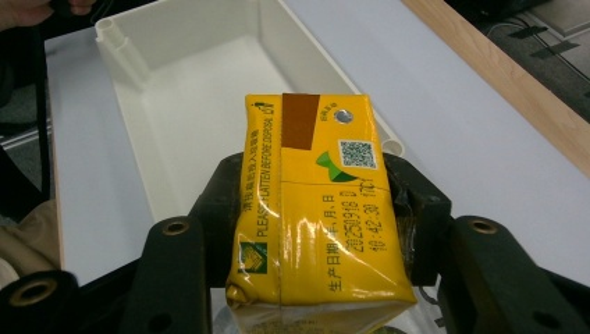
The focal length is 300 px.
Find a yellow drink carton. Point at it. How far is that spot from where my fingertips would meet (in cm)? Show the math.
Where the fingertips would meet: at (318, 184), depth ≈ 11.2 cm
Yellow drink carton: at (313, 202), depth ≈ 7.9 cm
Ahead = object depth − fingertip depth = 7.9 − 11.2 = -3.3 cm
Right of the fingertips ≈ -0.4 cm
Down from the fingertips ≈ 0.3 cm
Straight-line distance = √(ahead² + right² + down²) = √((-3.3)² + (-0.4)² + 0.3²) = 3.3 cm
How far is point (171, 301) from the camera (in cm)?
5.1
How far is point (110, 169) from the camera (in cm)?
33.0
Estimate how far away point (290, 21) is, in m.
0.321
